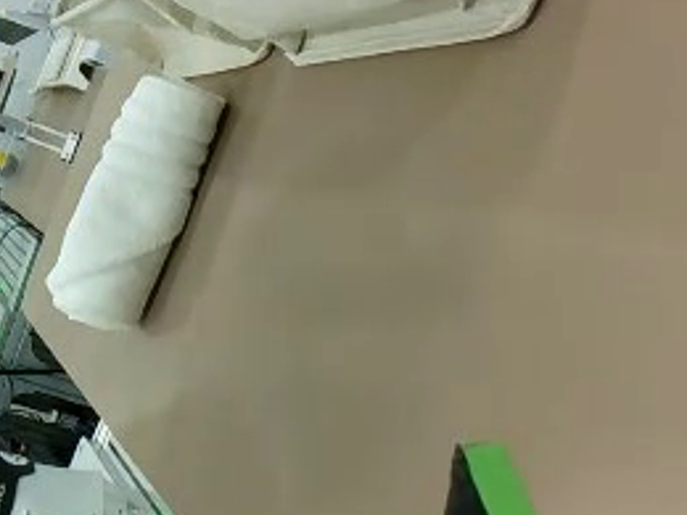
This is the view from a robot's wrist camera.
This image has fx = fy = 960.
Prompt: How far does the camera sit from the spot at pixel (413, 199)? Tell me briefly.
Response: The spot at pixel (413, 199) has a depth from the camera of 49.0 centimeters.

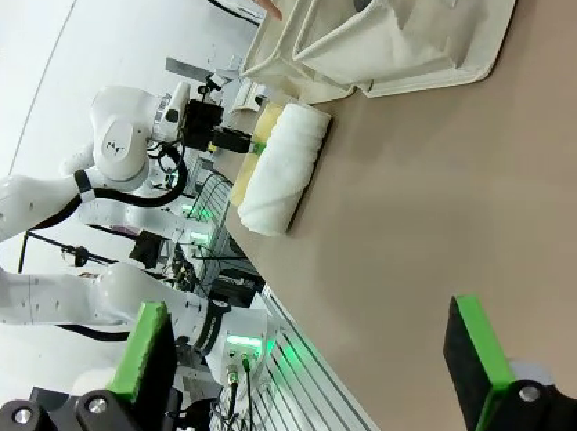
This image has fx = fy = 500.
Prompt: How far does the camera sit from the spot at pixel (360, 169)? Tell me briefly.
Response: The spot at pixel (360, 169) has a depth from the camera of 61.5 centimeters.

